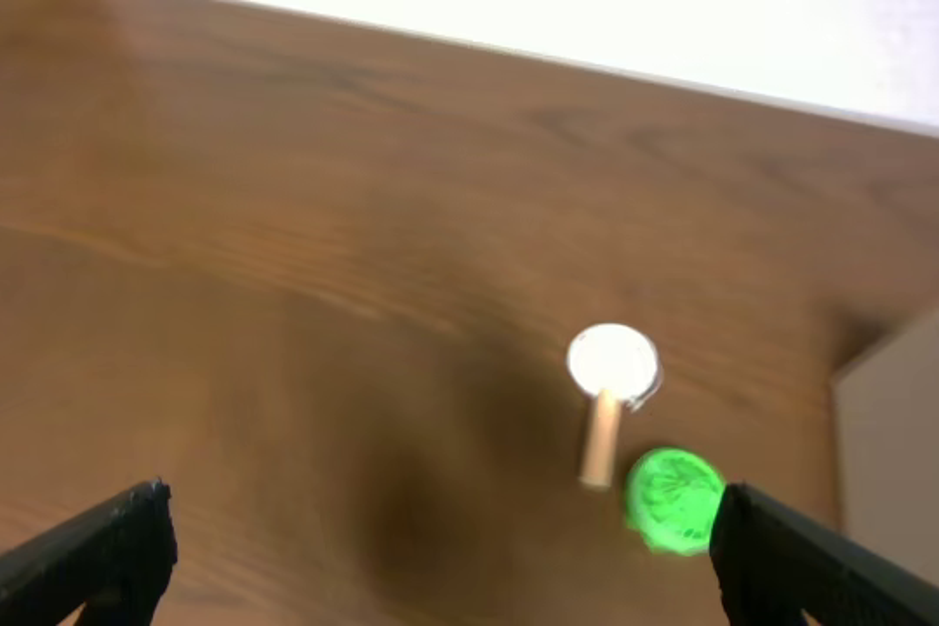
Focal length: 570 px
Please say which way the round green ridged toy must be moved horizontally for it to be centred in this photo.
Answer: left
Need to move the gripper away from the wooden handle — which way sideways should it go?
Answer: left
